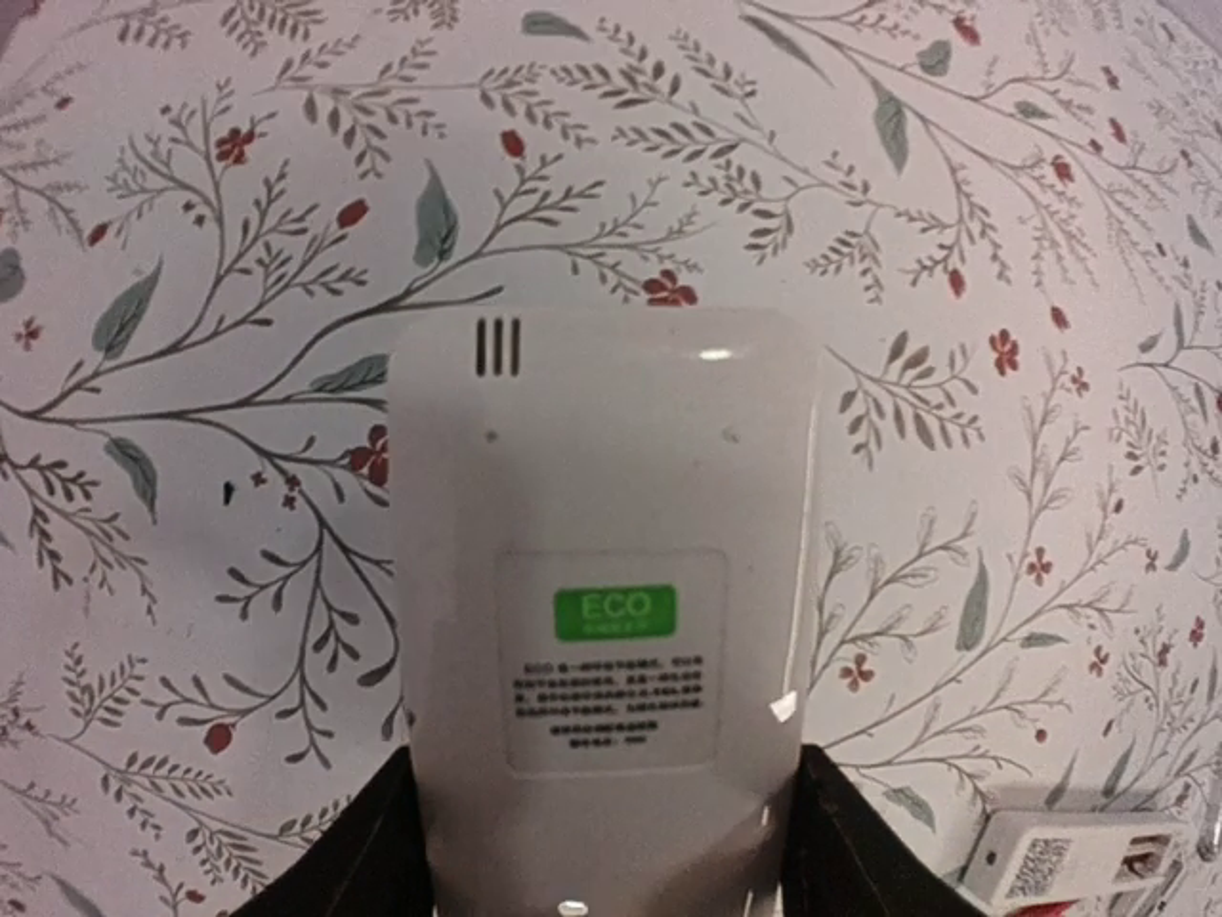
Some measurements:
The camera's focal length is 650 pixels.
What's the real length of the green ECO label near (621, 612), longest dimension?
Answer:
About 0.6 inches.
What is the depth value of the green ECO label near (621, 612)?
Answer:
3.0 inches from the camera.
